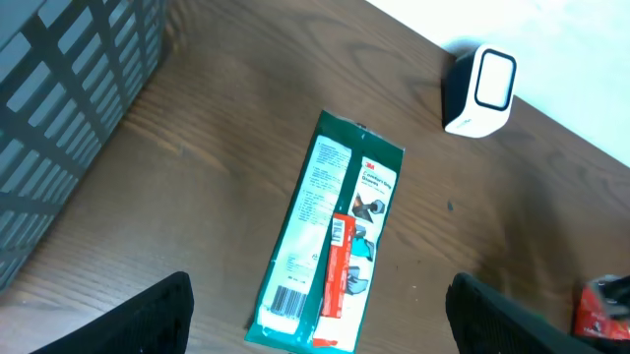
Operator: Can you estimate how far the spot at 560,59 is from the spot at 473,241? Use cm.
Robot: Best guess: 32.7 cm.
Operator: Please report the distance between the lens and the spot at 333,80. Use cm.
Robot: Close to 46.0 cm.
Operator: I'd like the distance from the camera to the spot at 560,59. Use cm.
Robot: Roughly 51.2 cm from the viewpoint.
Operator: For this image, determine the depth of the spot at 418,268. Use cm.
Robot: That's 45.3 cm.
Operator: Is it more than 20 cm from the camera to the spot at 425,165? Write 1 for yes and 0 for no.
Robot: 1
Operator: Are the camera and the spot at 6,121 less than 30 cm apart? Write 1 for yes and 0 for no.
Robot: 1
